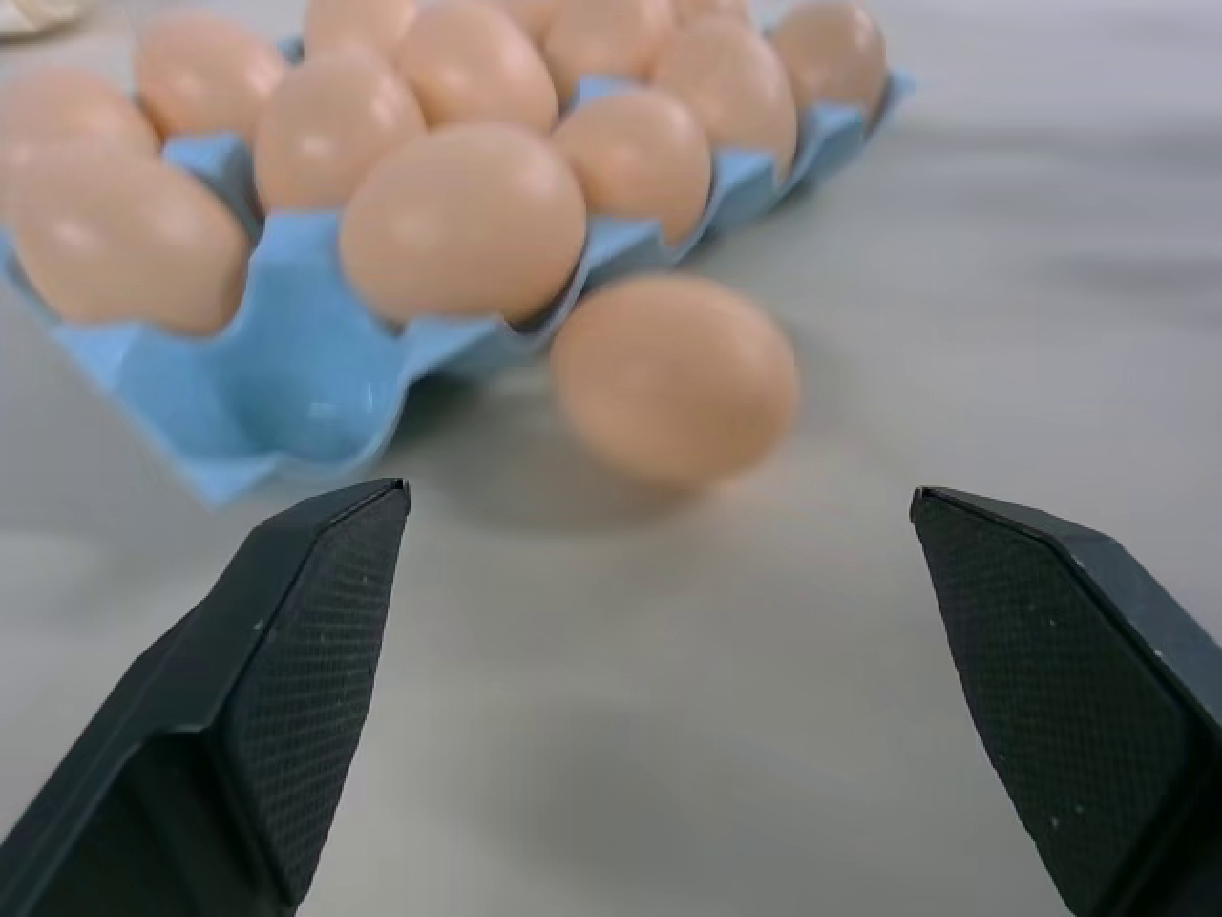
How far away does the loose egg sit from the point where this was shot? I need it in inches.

5.5 inches

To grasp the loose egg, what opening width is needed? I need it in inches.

1.8 inches

